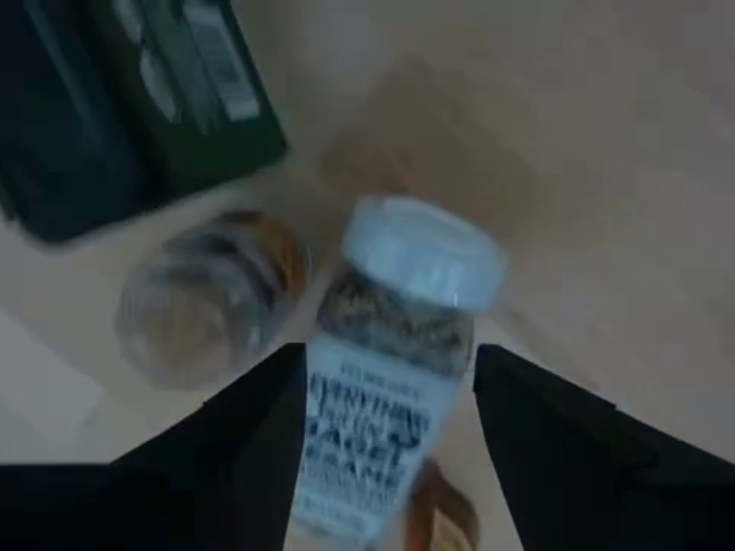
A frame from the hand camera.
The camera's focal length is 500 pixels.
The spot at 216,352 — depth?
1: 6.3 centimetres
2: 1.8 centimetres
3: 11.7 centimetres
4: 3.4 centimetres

3

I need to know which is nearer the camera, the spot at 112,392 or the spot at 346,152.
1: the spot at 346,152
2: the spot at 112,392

1

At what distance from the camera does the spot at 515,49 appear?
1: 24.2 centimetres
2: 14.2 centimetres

2

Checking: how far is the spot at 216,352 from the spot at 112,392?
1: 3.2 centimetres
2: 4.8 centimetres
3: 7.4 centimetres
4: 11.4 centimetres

4

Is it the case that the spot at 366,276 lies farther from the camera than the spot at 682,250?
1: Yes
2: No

2

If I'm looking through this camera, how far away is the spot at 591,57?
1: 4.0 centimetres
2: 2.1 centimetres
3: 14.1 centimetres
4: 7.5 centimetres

3

